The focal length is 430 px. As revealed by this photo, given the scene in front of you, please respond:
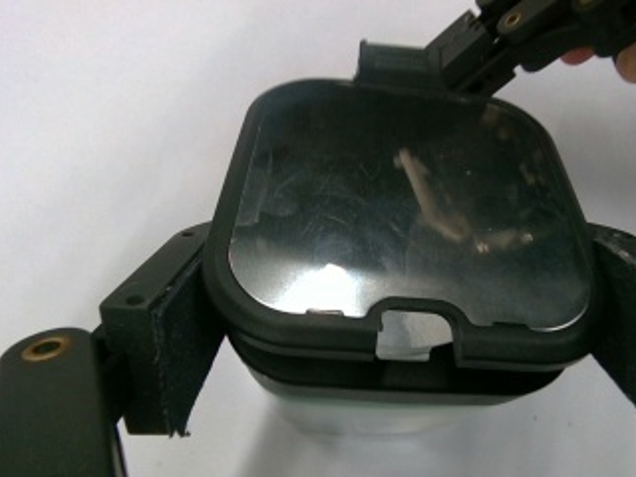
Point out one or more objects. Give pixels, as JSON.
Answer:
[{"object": "black-rimmed transparent lid", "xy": [400, 227]}]

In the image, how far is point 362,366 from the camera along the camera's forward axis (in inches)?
3.00

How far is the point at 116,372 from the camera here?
0.070 m

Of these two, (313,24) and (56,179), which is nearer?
(56,179)

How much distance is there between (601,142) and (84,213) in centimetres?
26.0

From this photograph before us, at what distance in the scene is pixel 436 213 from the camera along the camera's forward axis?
0.269 ft

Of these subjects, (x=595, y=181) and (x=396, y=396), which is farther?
(x=595, y=181)

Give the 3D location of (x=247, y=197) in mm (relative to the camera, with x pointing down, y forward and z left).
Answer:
(-8, 84, 13)

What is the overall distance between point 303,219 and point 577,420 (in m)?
0.145

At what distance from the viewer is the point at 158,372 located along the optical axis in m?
0.072

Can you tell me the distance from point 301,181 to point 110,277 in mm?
127

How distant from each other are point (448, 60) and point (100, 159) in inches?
6.35

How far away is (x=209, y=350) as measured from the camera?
0.295 feet

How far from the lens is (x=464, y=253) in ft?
0.255

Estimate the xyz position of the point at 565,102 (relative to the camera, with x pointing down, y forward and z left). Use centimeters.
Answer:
(-7.8, 23.6, -14.2)

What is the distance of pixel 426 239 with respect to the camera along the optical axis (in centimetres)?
7.9

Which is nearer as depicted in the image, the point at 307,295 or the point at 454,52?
the point at 307,295

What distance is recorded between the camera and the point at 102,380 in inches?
2.48
